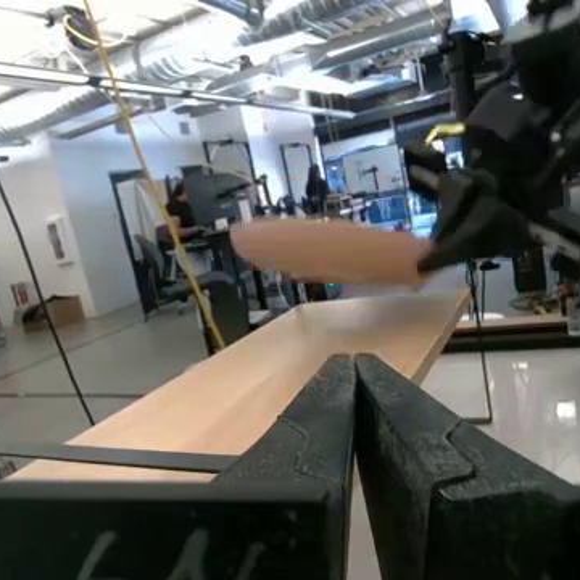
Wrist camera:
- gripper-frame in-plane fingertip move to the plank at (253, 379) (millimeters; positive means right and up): (-48, -128)
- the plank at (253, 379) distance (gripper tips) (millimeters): 269
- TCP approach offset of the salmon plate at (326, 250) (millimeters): 280
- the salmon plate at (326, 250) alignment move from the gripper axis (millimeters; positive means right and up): (4, -46)
